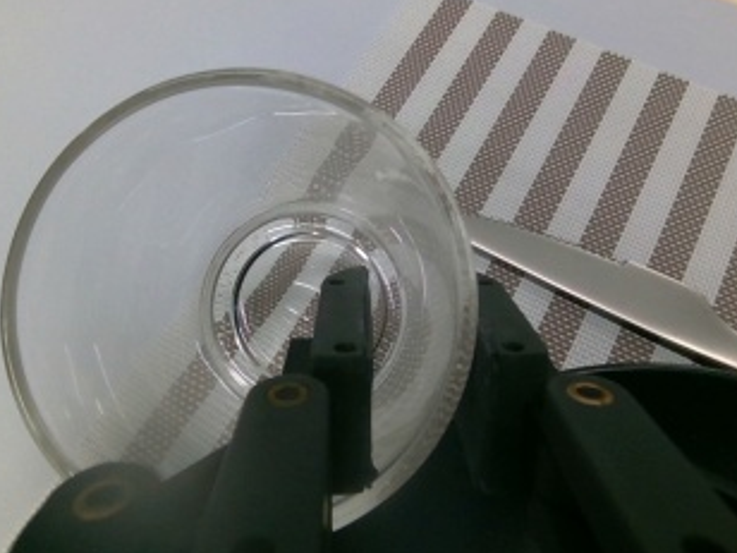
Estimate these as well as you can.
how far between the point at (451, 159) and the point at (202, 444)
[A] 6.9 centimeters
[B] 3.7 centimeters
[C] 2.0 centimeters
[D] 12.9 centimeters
D
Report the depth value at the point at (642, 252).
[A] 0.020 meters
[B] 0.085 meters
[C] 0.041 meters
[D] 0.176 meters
D
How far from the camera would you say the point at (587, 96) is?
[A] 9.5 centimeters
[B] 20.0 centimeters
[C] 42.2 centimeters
B
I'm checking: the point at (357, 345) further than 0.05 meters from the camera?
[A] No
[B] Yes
B
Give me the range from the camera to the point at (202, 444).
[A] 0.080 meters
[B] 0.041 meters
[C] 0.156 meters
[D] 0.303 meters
C
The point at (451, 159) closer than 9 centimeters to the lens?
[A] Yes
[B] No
B
